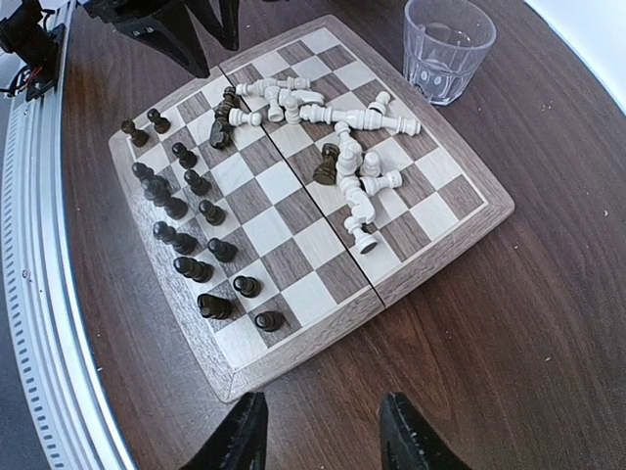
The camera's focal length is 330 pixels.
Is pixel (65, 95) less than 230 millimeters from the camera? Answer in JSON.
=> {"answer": false}
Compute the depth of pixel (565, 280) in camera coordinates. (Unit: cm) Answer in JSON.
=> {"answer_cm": 25.0}
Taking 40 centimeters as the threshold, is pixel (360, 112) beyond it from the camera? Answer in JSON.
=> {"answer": false}
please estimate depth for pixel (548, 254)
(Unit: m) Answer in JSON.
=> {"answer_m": 0.258}
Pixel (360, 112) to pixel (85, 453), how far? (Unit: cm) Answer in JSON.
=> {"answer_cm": 42.2}
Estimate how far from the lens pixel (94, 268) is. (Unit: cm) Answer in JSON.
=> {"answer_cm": 28.2}
